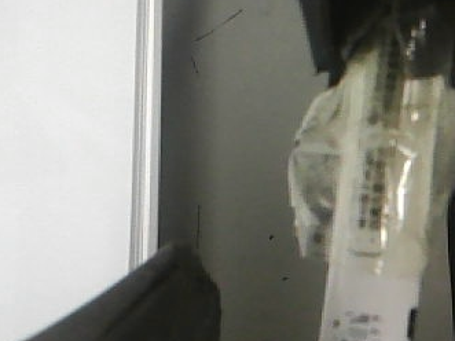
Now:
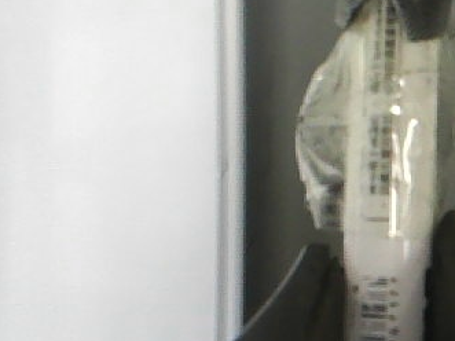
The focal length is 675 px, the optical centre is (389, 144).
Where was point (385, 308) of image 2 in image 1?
moved
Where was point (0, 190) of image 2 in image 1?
out of view
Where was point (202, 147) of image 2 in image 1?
hidden
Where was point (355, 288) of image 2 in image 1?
moved
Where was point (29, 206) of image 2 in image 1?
out of view
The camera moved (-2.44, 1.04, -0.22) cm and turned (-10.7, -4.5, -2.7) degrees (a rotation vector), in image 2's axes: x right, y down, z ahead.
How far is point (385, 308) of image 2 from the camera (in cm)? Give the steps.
In image 1: it moved, so can't triangulate
Estimated depth ~ 10.9 cm
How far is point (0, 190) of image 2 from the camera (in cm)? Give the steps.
In image 1: out of view, so can't triangulate
Estimated depth ~ 29.6 cm
